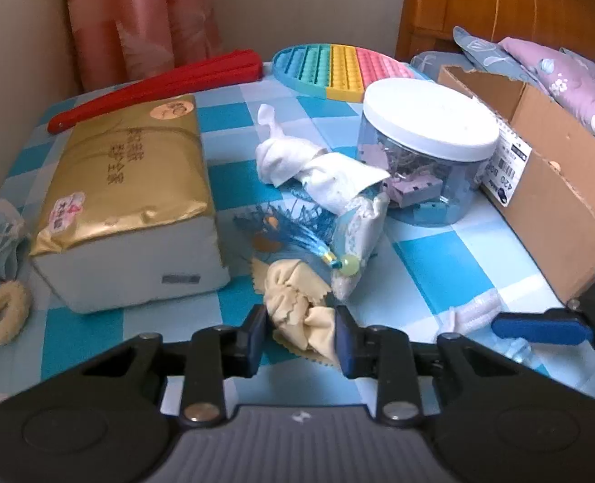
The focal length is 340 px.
camera range to point column 147, row 55 (cm): 43.4
camera range to point column 414, row 7 (cm): 87.9
camera range to point column 455, row 288 (cm): 19.6
camera range to point column 327, row 181 (cm): 21.4
camera range to point column 472, row 3 (cm): 86.9
camera range to point column 555, row 220 (cm): 18.0
lens-to-point column 50, row 68 distance (cm): 36.4
true distance point column 472, row 3 to point column 455, row 288 (cm): 123.2
